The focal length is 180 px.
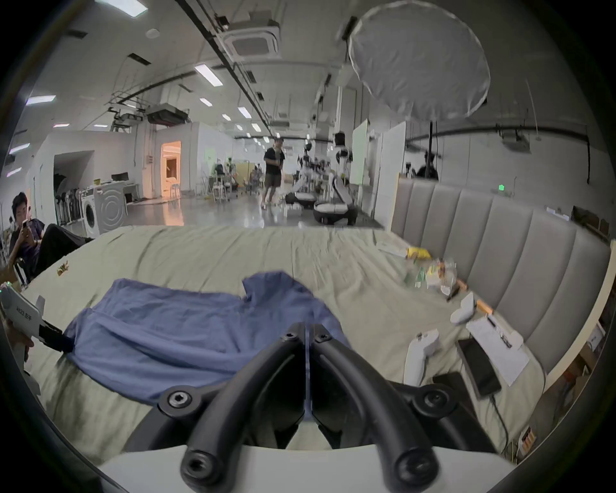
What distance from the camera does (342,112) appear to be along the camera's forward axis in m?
4.88

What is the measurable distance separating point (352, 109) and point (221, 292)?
261.07 inches

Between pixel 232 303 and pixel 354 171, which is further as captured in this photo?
pixel 354 171

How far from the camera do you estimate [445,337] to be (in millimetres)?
308

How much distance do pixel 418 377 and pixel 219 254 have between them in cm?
69.7

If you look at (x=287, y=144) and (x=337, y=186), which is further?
(x=287, y=144)

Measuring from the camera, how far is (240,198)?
541.0 cm

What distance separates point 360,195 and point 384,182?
123.4 cm

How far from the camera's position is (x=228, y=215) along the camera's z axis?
3.49 m

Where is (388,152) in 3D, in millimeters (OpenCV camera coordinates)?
(1376, -1614, 2665)

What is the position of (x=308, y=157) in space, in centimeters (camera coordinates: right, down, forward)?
(1.0, -194.0, 367.4)

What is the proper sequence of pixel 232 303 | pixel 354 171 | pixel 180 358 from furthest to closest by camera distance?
pixel 354 171 > pixel 232 303 > pixel 180 358

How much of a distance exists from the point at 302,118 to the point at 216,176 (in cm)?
427.5

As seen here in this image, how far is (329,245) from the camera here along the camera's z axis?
2.586 ft

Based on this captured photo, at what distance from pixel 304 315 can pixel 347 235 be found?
0.63 m

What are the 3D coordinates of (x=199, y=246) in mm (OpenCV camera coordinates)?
(-458, -2, 681)

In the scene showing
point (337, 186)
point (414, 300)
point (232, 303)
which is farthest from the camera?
point (337, 186)

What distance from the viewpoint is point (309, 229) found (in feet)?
3.26

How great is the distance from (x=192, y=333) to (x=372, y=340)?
1.195 feet

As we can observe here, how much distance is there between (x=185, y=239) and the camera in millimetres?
743

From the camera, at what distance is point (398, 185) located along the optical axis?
969 mm

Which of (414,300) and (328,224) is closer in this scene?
(414,300)

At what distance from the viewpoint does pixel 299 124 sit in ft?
21.42
